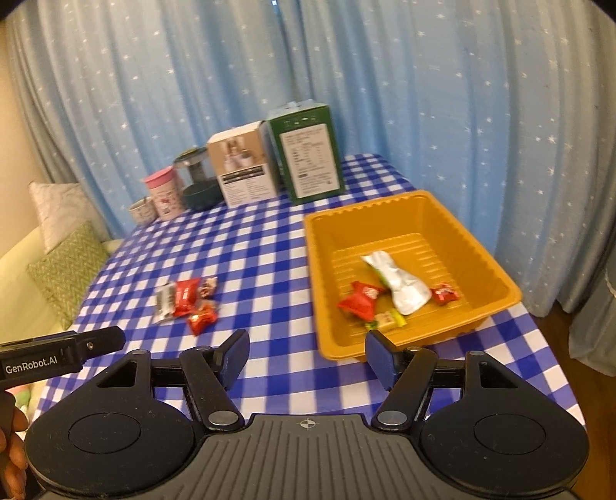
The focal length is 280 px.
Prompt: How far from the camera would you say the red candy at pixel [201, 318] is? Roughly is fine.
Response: 40 cm

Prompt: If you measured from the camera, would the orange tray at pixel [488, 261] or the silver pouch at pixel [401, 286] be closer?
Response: the orange tray

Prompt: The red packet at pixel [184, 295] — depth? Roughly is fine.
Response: 43 cm

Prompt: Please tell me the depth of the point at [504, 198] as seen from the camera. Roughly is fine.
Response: 88 cm

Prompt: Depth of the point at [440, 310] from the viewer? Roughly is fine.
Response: 33 cm

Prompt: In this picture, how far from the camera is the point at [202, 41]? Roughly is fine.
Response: 68 cm

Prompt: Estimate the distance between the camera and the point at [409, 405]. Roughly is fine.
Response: 6 cm

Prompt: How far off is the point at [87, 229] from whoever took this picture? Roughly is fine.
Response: 111 cm

